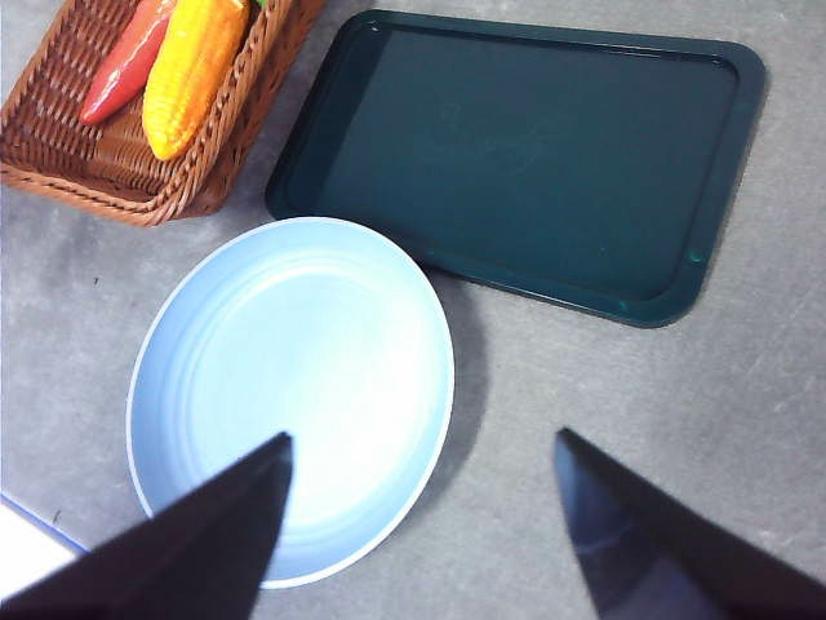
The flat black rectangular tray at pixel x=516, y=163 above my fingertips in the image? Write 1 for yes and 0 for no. 1.
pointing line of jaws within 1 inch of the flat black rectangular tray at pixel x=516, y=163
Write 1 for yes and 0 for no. 0
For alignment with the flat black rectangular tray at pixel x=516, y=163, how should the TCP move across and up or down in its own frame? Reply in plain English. It's 2.1 inches to the right and 1.1 inches up in the gripper's frame.
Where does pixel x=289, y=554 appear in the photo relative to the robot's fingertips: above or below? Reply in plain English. In the photo, pixel x=289, y=554 is below the robot's fingertips.
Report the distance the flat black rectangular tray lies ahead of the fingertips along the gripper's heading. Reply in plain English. Close to 9.3 inches.
